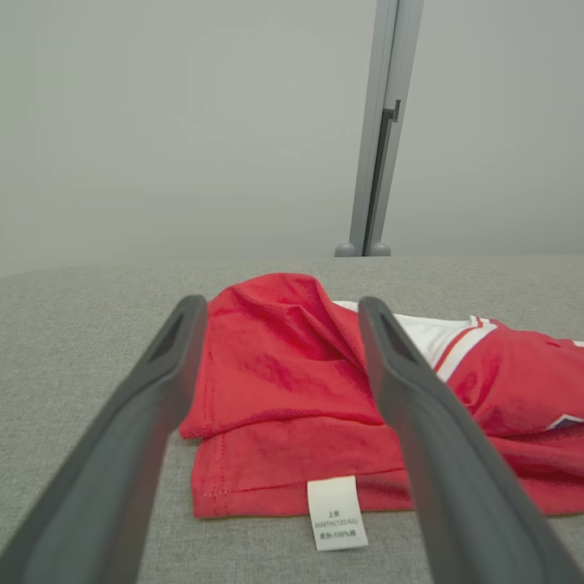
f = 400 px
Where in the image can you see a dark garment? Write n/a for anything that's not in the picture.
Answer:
n/a
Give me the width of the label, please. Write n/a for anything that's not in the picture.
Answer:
About 26 millimeters.
